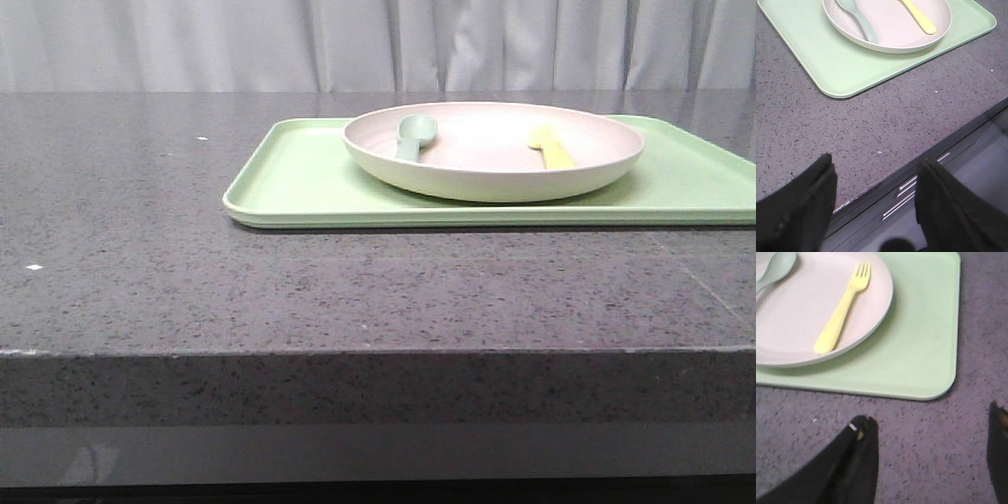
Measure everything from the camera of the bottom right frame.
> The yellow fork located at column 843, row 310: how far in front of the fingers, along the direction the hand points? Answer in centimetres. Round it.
30 cm
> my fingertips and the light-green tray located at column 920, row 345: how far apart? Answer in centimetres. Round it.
28 cm
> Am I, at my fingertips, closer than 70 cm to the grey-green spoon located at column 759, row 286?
yes
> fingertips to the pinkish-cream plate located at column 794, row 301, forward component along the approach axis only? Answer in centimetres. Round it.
32 cm
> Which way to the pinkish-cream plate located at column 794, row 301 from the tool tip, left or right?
left
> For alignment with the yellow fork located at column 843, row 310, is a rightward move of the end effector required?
no
